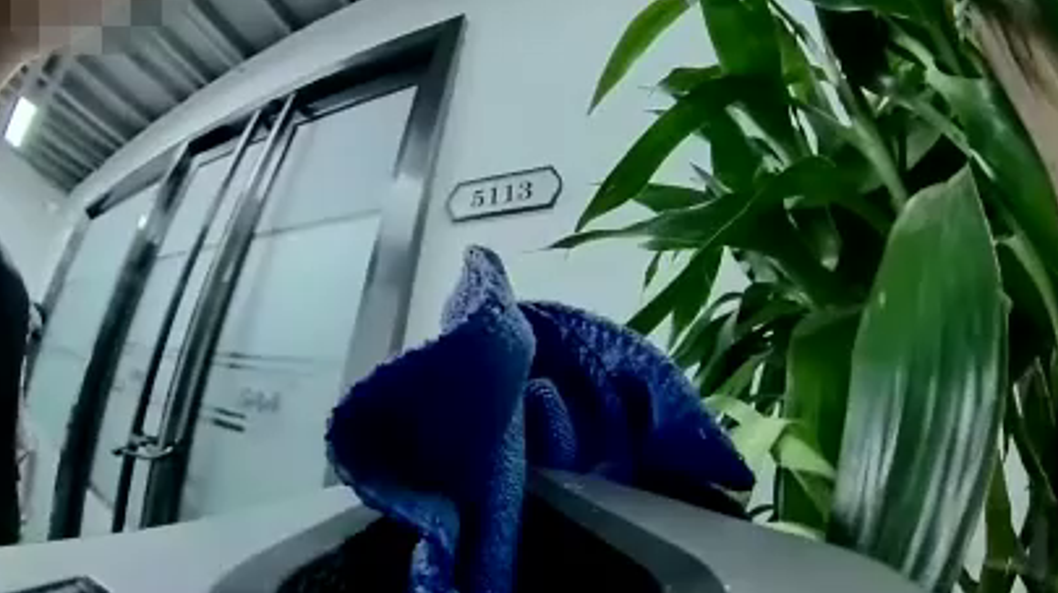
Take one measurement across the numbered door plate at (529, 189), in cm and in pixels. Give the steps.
Actual size ≈ 26.0 cm
Opposite edges: (447, 204), (560, 185)
Size in pixels = √((560 - 447)² + (204 - 185)²) = 115 px
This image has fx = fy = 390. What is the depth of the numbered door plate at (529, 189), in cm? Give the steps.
Depth = focal length × actual size / size in pixels = 390 × 26.0 / 115 = 88.2 cm
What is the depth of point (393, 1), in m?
1.674
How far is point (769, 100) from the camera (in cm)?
25.4
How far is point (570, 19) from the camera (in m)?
1.063
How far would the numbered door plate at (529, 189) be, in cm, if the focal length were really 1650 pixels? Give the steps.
Depth = focal length × actual size / size in pixels = 1650 × 26.0 / 115 = 373.0 cm
